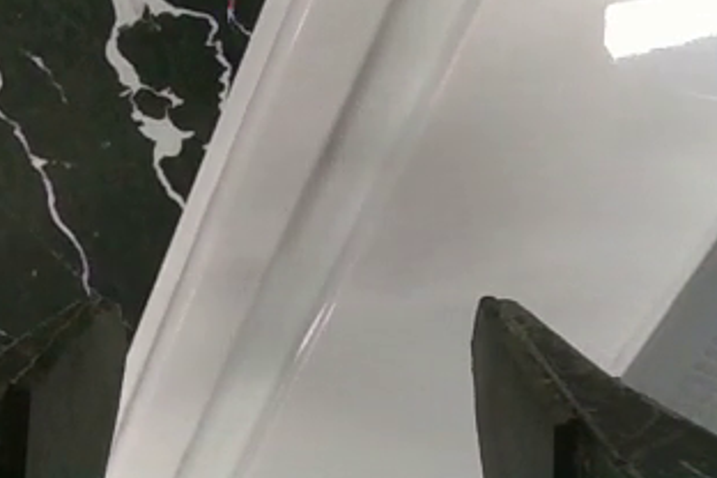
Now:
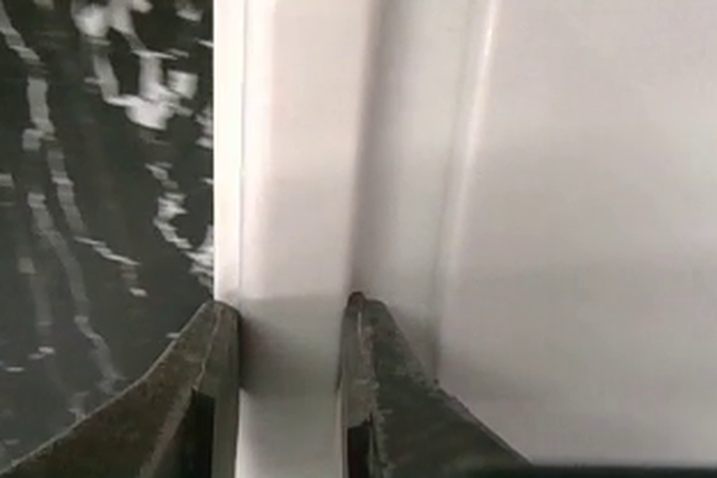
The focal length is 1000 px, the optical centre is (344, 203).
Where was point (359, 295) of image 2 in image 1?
moved
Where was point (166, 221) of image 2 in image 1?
out of view
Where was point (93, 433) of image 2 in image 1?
on the gripper
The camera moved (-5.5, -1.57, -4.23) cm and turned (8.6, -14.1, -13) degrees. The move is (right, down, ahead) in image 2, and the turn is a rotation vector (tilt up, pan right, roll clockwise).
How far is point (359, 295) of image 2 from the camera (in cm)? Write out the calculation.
In image 1: it moved, so can't triangulate
Estimated depth ≈ 14.0 cm
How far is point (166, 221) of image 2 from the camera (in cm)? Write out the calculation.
In image 1: out of view, so can't triangulate
Estimated depth ≈ 30.1 cm
